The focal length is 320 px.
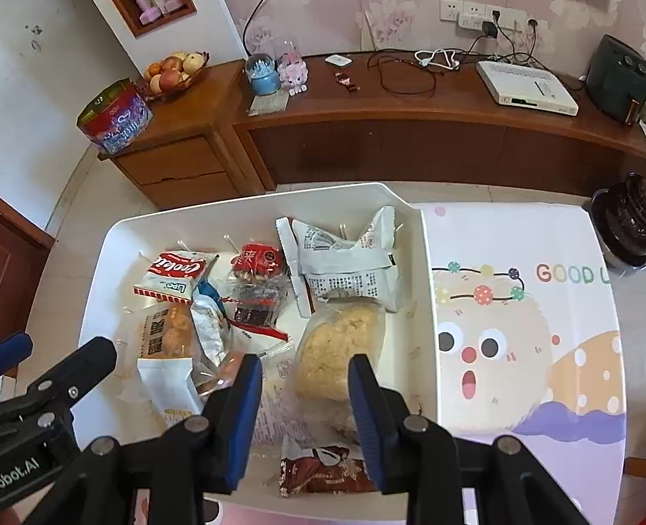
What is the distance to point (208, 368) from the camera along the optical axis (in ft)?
0.81

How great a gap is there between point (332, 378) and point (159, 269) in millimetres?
203

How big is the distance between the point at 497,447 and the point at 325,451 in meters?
0.17

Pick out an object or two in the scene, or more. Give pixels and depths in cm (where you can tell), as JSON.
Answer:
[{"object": "brown bar", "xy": [326, 469], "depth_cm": 19.6}, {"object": "wooden TV bench", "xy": [407, 130], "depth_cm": 90.9}, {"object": "round cake", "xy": [337, 354], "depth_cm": 23.9}, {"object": "dark pot", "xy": [631, 224]}]

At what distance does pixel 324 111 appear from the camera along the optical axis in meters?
0.88

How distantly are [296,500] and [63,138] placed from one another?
236.5cm

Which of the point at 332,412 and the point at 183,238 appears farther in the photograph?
the point at 183,238

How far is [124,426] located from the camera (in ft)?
0.86

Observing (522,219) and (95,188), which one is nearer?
(522,219)

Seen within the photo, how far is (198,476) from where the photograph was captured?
5.8cm

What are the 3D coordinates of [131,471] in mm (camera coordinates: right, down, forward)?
(-47, 52, 56)

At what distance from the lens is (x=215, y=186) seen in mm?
1062

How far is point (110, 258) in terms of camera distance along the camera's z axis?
0.28 metres

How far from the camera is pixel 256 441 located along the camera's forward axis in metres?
0.22

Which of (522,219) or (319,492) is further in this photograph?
(522,219)

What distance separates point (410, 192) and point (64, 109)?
86.68 inches

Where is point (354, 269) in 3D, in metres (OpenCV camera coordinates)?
(0.025, 0.005, 0.247)

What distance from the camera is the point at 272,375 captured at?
251 millimetres
